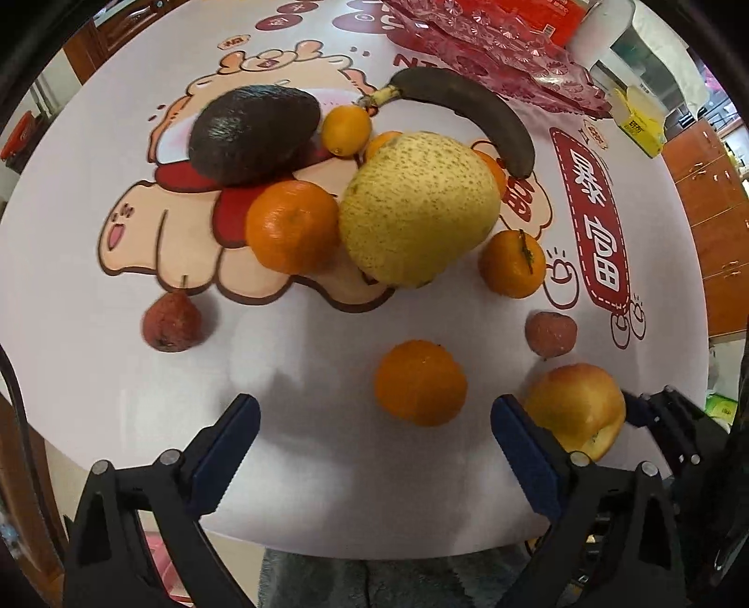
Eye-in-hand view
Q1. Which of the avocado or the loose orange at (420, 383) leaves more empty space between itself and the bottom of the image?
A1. the avocado

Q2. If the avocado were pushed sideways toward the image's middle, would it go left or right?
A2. right

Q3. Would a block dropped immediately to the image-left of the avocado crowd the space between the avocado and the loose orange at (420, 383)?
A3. no

